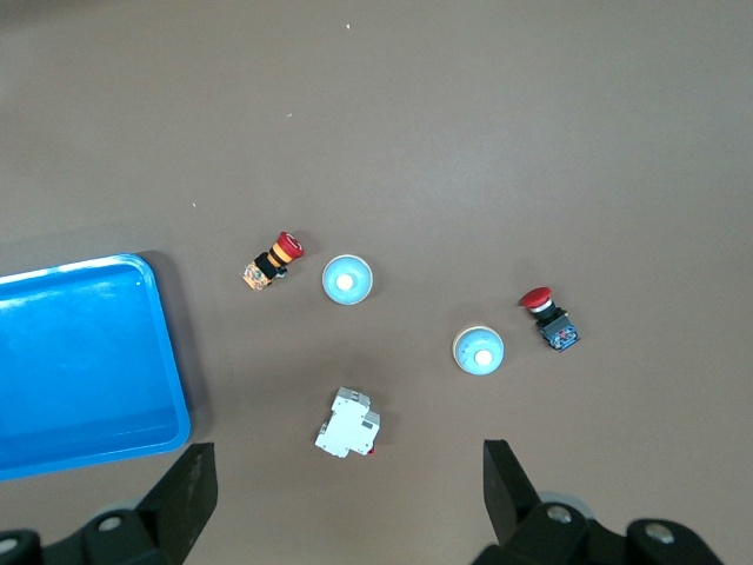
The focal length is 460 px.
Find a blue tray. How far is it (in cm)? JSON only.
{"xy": [92, 393], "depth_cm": 61.8}
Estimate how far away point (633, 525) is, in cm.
9.8
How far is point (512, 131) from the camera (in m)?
0.561
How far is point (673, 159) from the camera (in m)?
0.560
